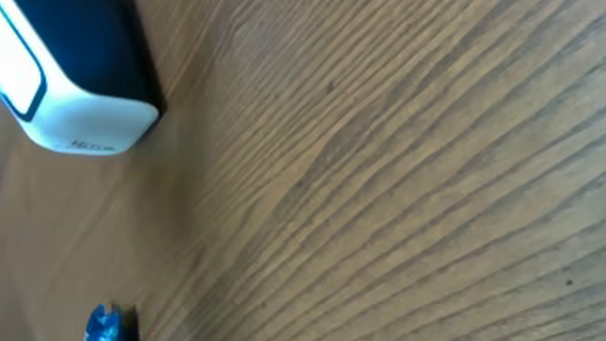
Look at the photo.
[INFO] farther one between the surface at (255, 209) and the surface at (387, 128): surface at (255, 209)
[INFO] farther one between the surface at (463, 255) and the surface at (205, 311): surface at (205, 311)
[INFO] farther one between the surface at (223, 267) and the surface at (488, 76): surface at (223, 267)
[INFO] the surface at (550, 138) z distance from camera (cm): 18
